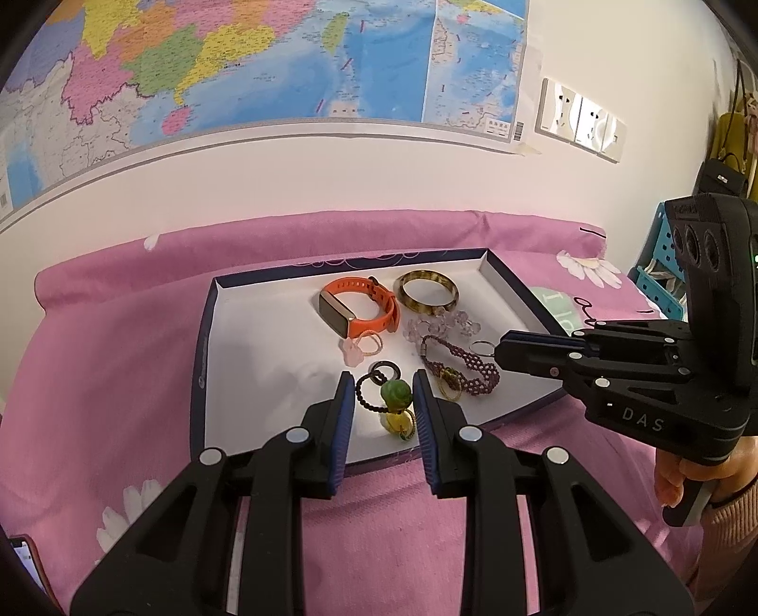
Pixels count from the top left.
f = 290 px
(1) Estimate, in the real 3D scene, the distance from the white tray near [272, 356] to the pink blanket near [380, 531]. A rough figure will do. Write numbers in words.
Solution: Fifteen centimetres.
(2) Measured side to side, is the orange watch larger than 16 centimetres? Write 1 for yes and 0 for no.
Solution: 0
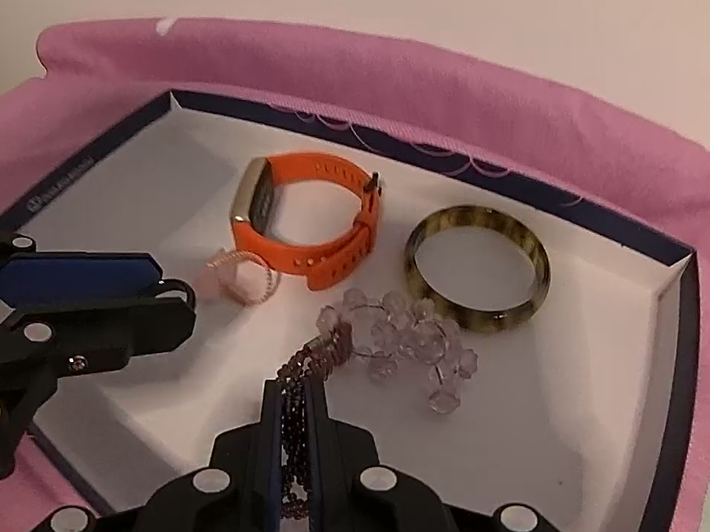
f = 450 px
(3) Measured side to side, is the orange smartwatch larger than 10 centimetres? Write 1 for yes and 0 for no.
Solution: 0
